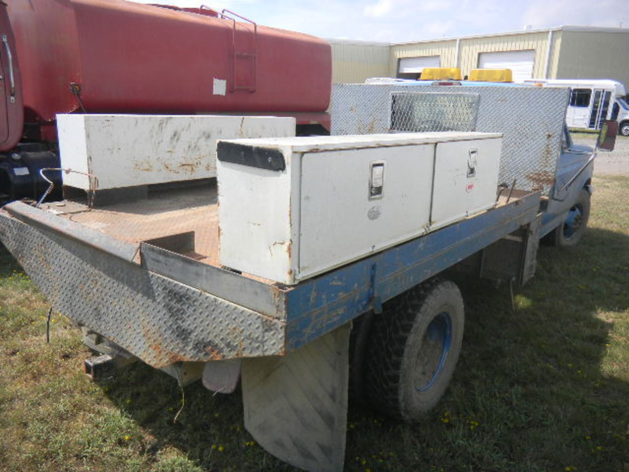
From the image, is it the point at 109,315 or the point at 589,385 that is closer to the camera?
the point at 109,315

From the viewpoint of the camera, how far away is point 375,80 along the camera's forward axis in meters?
17.9

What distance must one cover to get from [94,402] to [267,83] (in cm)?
481

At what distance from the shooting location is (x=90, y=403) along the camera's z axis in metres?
3.17

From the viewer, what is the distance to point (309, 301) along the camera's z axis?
199 centimetres

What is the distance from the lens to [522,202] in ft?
12.7

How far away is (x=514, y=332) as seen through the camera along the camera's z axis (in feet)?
14.0

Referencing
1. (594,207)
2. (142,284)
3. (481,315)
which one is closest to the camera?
(142,284)

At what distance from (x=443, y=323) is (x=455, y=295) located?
0.64 ft

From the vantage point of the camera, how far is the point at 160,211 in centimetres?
341

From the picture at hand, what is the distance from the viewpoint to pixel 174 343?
2271mm

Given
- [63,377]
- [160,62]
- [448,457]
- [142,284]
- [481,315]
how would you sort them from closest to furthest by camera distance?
[142,284], [448,457], [63,377], [481,315], [160,62]

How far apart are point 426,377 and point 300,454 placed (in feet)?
3.32

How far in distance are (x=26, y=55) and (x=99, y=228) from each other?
3642mm

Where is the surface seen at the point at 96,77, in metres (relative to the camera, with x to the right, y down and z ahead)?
(-2.10, -1.53, 5.00)

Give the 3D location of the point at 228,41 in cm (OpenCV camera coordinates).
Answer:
(-104, -233, 623)

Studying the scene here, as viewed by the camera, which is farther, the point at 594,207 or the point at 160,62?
the point at 594,207

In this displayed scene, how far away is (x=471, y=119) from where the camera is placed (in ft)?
15.0

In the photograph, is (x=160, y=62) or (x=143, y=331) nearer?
(x=143, y=331)

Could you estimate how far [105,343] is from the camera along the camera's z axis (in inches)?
111

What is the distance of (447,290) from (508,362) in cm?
105

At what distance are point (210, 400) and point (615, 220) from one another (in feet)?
24.1

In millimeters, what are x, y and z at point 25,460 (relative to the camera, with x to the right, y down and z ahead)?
(-1484, 1149, 2662)
